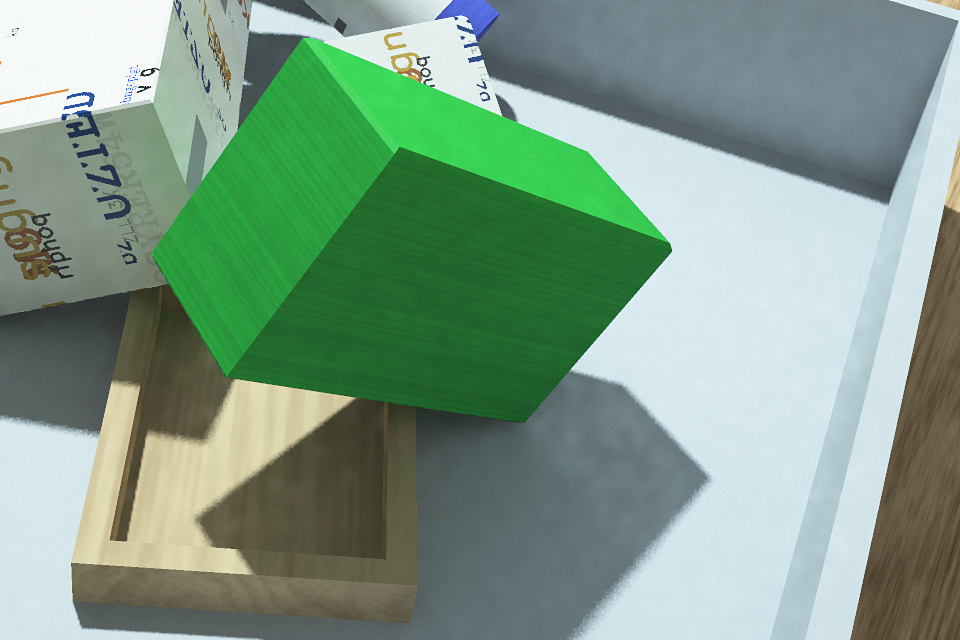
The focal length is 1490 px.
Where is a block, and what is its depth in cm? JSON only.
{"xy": [402, 245], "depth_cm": 34.8}
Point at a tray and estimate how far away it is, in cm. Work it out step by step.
Position in the image: (243, 488)
Edges: (98, 441), (415, 461)
Size in pixels = √((415 - 98)² + (461 - 441)²) = 318 px
Real size ≈ 8.3 cm
Depth = focal length · real size / size in pixels = 1490 · 8.3 / 318 = 38.9 cm
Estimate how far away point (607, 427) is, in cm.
44.2
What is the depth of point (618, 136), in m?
0.57
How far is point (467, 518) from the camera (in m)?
0.41
